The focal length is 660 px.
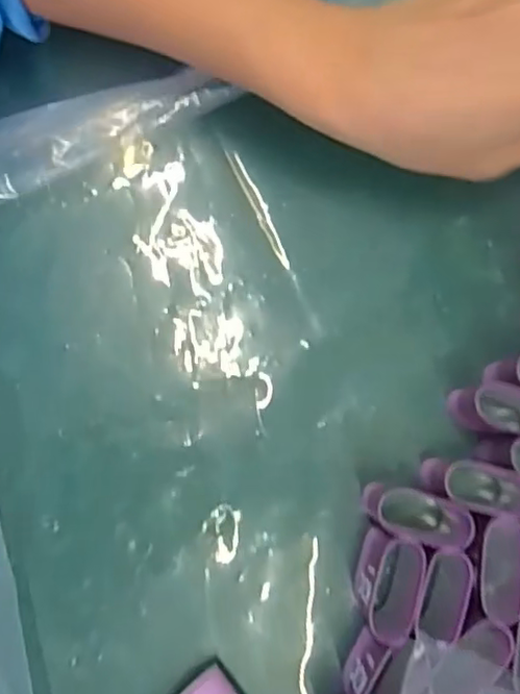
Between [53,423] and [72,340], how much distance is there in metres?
0.037

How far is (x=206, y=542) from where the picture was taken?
0.952 ft

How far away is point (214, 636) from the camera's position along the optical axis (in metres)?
0.287

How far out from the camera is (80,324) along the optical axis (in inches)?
11.77

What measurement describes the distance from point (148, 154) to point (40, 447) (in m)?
0.139

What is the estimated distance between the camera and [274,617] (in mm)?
290

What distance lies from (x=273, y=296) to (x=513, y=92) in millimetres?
130

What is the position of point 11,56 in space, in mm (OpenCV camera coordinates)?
(-123, -143, 311)

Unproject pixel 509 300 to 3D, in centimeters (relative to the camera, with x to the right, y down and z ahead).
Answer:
(11.3, -2.2, 30.2)

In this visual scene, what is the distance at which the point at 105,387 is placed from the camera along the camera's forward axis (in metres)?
0.295

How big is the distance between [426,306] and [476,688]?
0.146 metres

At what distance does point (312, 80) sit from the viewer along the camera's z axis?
0.247 m

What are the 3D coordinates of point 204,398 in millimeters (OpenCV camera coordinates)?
(-24, 22, 298)

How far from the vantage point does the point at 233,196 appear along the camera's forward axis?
30.3 cm

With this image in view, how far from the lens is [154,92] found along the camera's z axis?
0.295 meters

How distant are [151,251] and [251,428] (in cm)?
9.2

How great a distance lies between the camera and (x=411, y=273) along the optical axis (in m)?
0.305

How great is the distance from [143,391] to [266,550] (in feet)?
0.279
